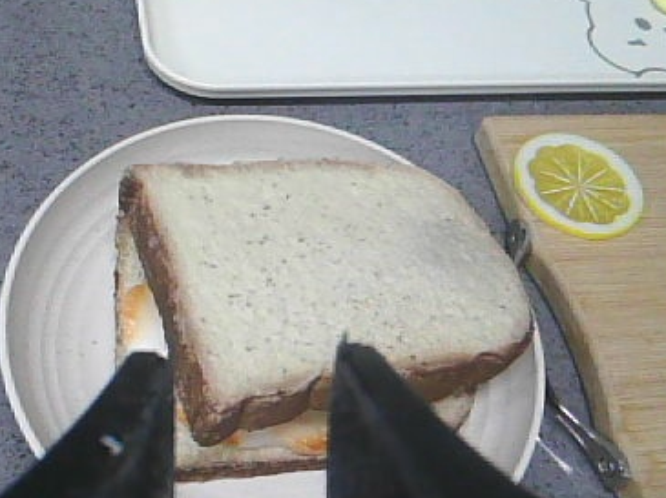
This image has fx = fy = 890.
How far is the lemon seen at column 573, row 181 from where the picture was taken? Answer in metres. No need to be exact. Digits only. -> 0.40
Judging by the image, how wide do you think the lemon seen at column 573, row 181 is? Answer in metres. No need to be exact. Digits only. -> 0.06
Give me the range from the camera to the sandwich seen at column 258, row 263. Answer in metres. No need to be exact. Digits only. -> 0.31
